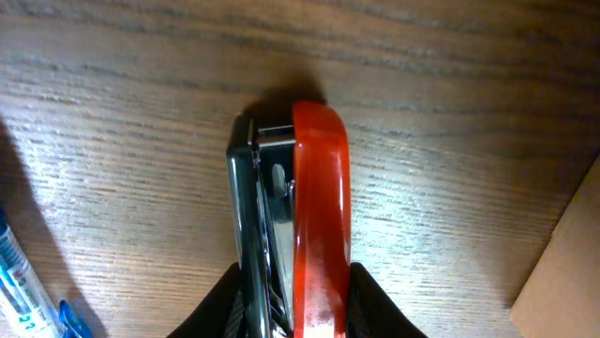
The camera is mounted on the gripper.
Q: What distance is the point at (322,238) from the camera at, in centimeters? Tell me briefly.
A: About 6.8 centimetres from the camera.
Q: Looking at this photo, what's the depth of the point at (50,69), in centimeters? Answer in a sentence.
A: It's about 6.5 centimetres away.
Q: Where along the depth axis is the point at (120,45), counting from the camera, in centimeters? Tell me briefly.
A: Estimated at 6.4 centimetres.
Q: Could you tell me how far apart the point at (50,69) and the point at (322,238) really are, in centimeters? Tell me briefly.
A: Close to 6.9 centimetres.
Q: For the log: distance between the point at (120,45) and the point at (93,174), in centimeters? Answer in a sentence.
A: The distance is about 3.5 centimetres.
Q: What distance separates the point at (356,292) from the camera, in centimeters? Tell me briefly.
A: Close to 7.6 centimetres.
